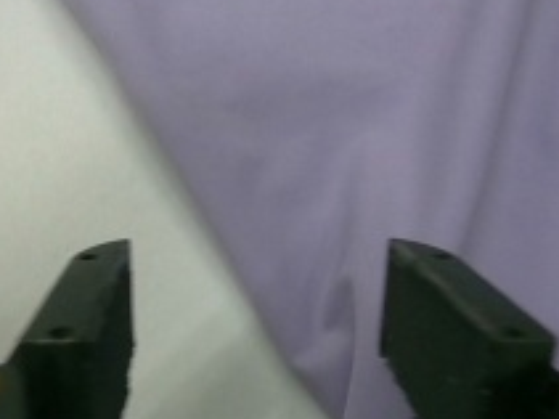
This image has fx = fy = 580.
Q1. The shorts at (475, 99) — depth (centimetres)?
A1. It's about 17.4 cm away.

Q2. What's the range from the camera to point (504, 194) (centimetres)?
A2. 16.0 cm.

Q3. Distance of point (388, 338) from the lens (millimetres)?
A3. Around 101 mm.

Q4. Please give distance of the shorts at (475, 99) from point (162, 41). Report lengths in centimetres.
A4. Straight line: 9.6 cm.

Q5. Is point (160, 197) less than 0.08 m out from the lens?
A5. No.

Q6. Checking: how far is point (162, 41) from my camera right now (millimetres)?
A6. Estimated at 183 mm.

